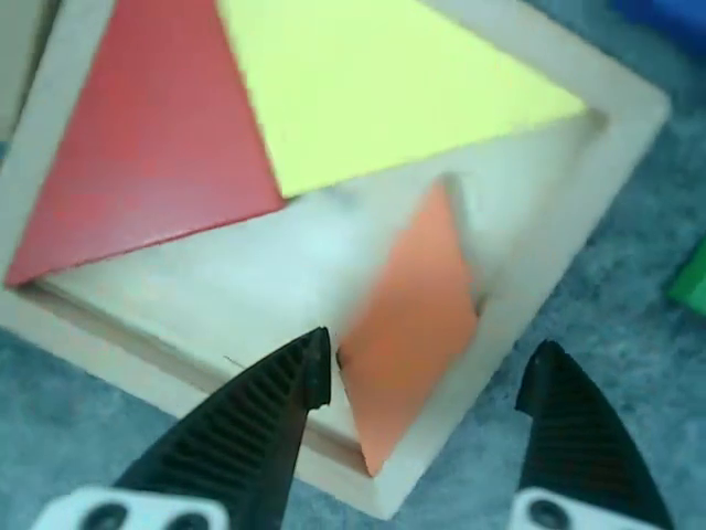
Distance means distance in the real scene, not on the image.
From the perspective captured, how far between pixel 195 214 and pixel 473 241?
0.071 meters

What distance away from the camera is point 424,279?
0.426 feet

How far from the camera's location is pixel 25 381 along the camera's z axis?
0.141 meters

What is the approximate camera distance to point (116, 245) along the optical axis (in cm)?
13.1

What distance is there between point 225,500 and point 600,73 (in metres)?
0.115

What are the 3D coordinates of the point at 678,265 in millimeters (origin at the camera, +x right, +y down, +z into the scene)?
(83, 2, 126)

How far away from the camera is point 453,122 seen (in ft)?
0.396

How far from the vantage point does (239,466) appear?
0.276 ft

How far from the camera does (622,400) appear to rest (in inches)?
5.33

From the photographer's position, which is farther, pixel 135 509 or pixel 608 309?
pixel 608 309

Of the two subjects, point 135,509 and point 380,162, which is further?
point 380,162

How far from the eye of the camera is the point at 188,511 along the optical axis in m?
0.071

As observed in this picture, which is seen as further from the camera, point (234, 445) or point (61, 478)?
point (61, 478)

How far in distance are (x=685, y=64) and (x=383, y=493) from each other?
133 millimetres

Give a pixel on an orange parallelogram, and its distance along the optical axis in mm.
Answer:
(415, 330), 133 mm

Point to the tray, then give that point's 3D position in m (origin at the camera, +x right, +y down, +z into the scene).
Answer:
(618,144), at (0.063, -0.027, 0.117)

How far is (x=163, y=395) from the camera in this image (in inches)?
5.26

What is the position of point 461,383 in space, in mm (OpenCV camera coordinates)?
(31, 33, 135)

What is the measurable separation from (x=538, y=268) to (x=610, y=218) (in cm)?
2.2
